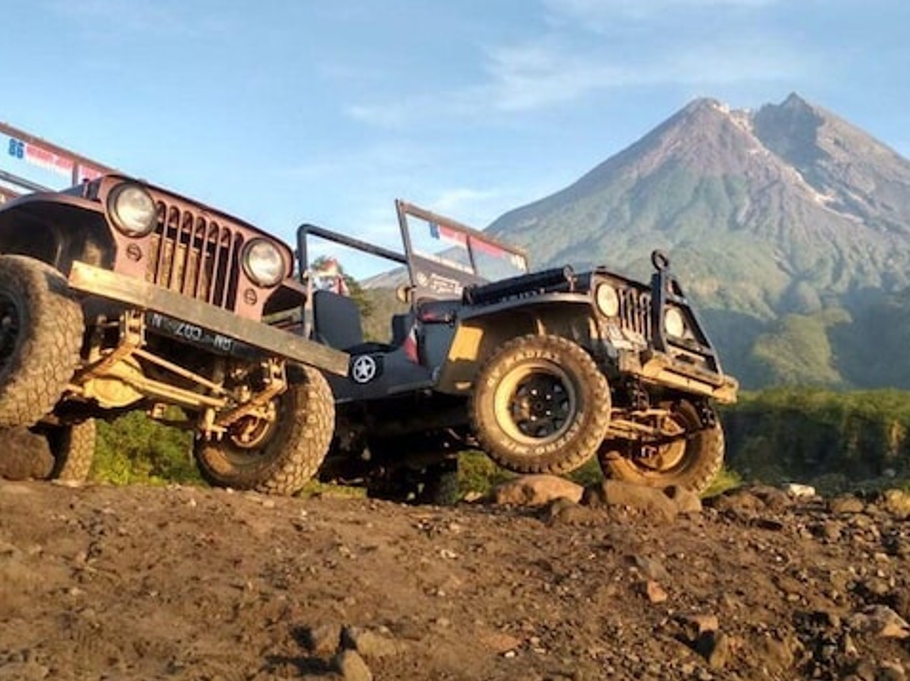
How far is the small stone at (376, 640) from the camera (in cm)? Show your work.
Edge pixels: (341, 637), (402, 650)
Real span ≈ 18.7 cm
Span in pixels = √((402 - 341)² + (650 - 637)²) = 62 px
Focal length ≈ 1170 px
Distance = focal length · real span / span in pixels = 1170 · 18.7 / 62 = 352.9 cm
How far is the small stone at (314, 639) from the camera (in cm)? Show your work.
Edge pixels: (293, 636), (341, 636)
Real span ≈ 14.8 cm
Span in pixels = 341 - 293 = 48 px
Distance = focal length · real span / span in pixels = 1170 · 14.8 / 48 = 360.8 cm
